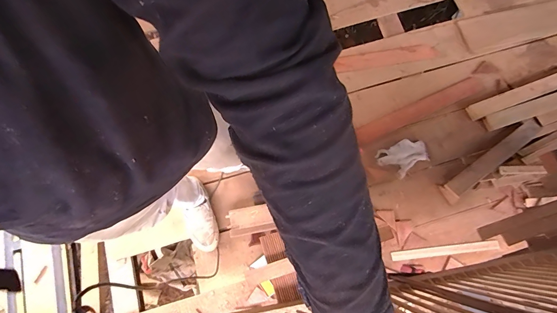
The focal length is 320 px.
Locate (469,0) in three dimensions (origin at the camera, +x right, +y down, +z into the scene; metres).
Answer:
(0.823, -0.676, 1.418)

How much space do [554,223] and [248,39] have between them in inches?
38.37

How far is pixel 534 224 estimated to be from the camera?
81.5cm

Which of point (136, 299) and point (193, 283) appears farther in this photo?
point (193, 283)

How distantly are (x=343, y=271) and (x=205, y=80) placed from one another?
172 mm

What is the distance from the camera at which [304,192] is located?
8.82 inches

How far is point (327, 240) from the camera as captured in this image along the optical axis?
235 millimetres

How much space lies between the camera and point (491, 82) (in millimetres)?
1359

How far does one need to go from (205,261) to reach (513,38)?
62.06 inches

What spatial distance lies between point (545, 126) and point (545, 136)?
42mm

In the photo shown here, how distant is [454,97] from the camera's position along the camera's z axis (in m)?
1.328

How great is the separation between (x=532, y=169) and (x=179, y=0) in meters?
1.457

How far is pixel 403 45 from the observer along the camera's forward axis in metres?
1.437

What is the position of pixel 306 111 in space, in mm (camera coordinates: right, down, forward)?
(17, -29, 203)

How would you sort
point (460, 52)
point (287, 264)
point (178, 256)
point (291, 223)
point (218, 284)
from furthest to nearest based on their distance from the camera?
point (178, 256) > point (460, 52) > point (218, 284) > point (287, 264) > point (291, 223)

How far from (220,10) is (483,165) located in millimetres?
1336

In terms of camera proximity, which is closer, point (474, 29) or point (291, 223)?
point (291, 223)

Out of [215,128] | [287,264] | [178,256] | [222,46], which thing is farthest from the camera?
[178,256]

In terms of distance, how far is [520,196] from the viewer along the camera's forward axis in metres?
1.220

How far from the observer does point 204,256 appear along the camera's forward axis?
45.49 inches

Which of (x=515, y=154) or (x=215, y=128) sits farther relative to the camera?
(x=515, y=154)

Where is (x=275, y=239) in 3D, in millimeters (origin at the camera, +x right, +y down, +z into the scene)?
(-10, 203, 780)

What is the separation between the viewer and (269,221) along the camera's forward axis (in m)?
1.096
